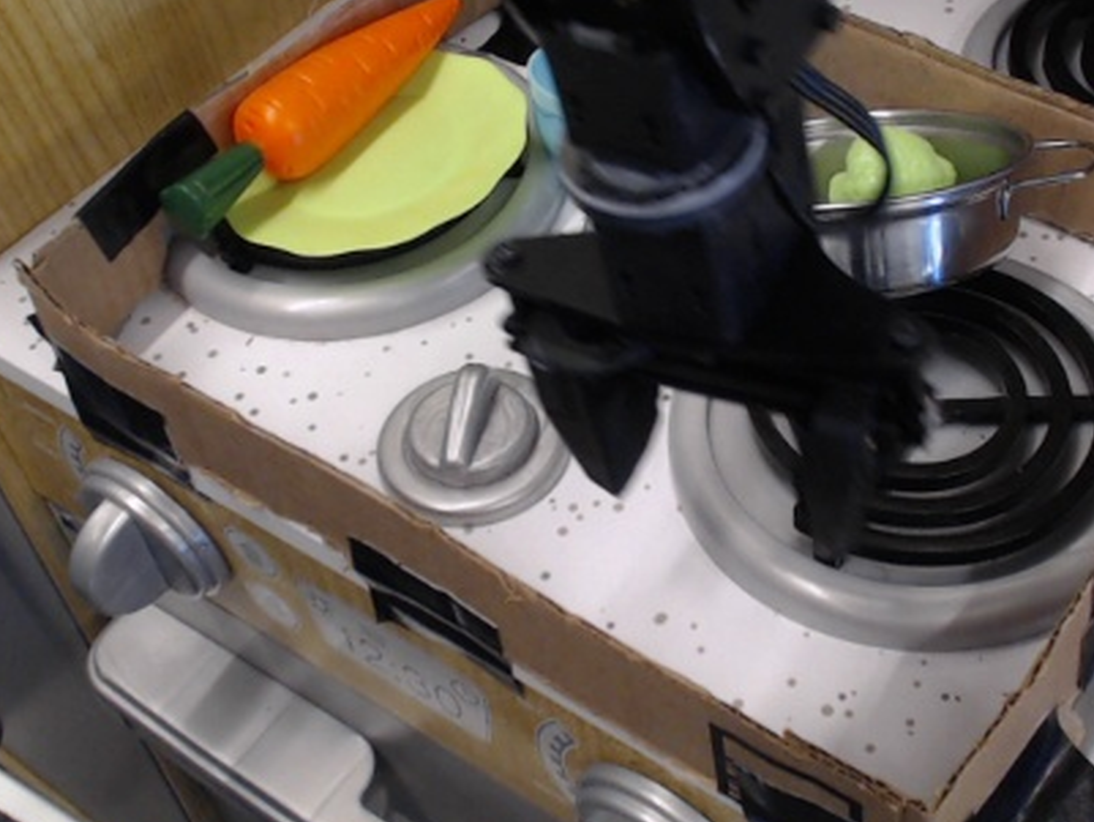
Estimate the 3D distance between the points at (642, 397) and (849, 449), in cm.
7.4
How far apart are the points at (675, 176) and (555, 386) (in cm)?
8.2
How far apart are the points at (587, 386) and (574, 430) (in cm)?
1.4
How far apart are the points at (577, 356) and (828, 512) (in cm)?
6.4
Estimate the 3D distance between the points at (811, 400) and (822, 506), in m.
0.029
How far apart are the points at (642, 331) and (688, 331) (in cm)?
1.0
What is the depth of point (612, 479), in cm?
39.1
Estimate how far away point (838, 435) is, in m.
0.336
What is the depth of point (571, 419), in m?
0.374
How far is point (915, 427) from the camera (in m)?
0.340
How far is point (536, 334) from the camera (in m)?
0.364
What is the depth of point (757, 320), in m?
0.337
